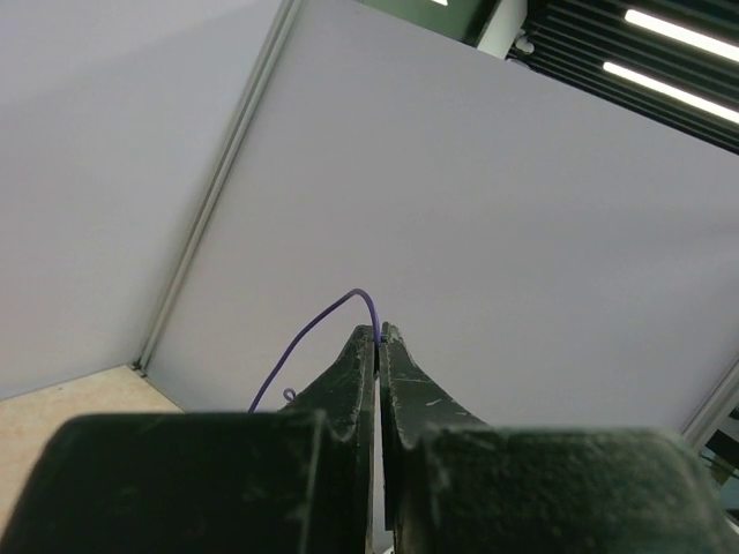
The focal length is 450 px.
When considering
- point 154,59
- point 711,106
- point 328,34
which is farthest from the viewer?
point 711,106

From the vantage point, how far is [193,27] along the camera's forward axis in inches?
29.95

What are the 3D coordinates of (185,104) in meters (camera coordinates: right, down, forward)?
(-0.352, -0.321, 0.828)

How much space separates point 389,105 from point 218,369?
0.69 m

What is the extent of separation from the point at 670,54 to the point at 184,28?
3.13 m

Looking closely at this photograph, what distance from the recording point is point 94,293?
0.87 metres

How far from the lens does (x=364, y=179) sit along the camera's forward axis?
90.3 cm

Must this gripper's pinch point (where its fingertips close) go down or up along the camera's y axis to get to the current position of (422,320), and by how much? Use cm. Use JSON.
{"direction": "down", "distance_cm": 6.3}

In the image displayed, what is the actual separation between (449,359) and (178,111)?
27.02 inches

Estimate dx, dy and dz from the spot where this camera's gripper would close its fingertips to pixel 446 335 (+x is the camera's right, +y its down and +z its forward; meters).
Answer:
(0.135, 0.091, 0.716)

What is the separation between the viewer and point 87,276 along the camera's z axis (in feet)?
2.73

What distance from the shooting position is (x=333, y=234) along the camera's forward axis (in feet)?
3.05

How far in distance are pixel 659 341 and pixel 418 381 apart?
0.81m

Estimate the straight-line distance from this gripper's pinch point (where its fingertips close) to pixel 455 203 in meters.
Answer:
0.73

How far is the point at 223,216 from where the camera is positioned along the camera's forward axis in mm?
1012

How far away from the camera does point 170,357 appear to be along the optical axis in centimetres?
108.2

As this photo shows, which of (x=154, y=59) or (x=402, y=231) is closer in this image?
(x=154, y=59)

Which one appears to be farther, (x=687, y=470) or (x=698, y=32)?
(x=698, y=32)

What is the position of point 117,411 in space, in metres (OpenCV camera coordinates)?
(-0.521, 0.270, 0.901)

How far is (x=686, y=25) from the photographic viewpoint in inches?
98.15

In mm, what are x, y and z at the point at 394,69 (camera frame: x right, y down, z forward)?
(37, -404, 872)

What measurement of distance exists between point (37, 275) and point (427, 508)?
905 mm

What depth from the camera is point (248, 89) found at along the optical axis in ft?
3.11

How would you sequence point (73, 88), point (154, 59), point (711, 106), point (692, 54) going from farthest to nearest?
point (711, 106), point (692, 54), point (154, 59), point (73, 88)

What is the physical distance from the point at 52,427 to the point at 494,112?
0.97m

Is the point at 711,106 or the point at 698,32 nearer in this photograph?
the point at 698,32

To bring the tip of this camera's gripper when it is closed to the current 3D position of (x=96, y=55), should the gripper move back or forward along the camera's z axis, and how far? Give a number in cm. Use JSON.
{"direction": "forward", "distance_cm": 49.7}
